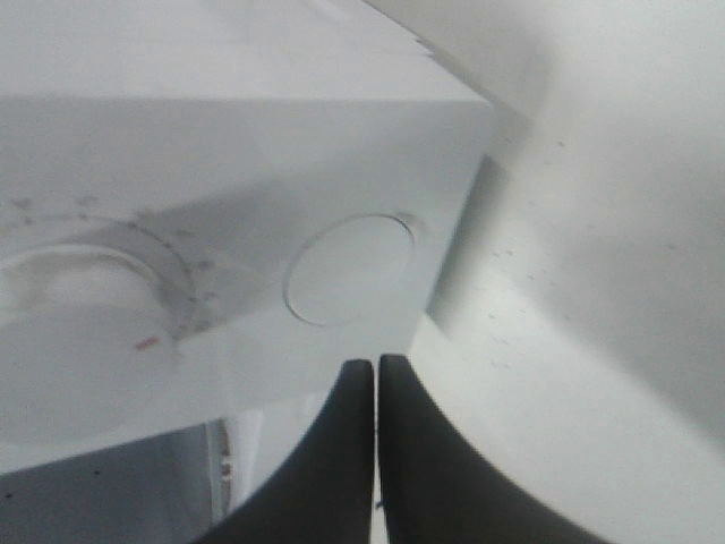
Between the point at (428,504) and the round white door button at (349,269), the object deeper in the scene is the round white door button at (349,269).
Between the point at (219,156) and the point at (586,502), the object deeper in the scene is the point at (586,502).
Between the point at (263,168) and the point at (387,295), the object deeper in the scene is the point at (387,295).
